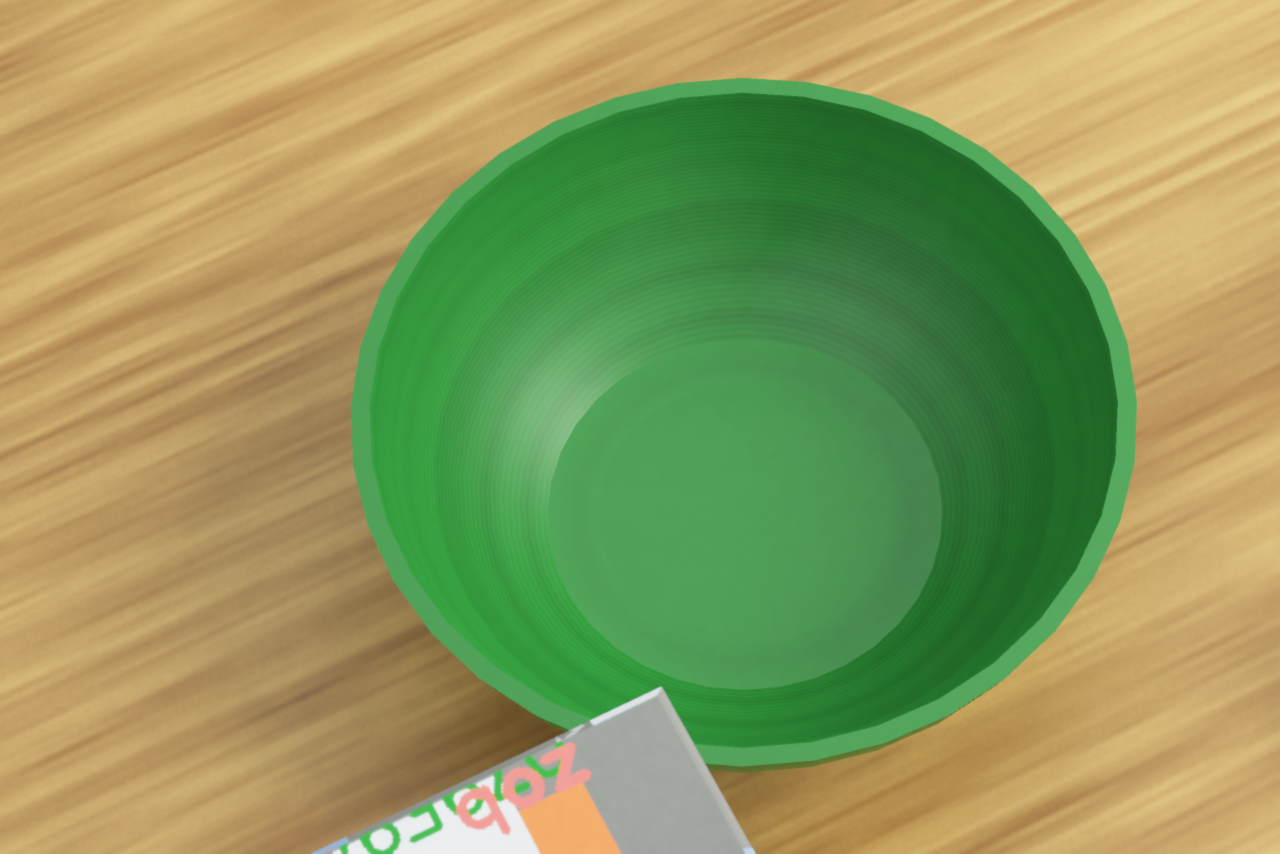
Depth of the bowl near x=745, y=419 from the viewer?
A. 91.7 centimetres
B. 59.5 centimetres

B

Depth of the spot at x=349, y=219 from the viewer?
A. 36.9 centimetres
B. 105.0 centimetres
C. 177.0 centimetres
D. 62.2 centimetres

D

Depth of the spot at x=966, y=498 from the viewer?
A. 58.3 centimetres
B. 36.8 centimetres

A

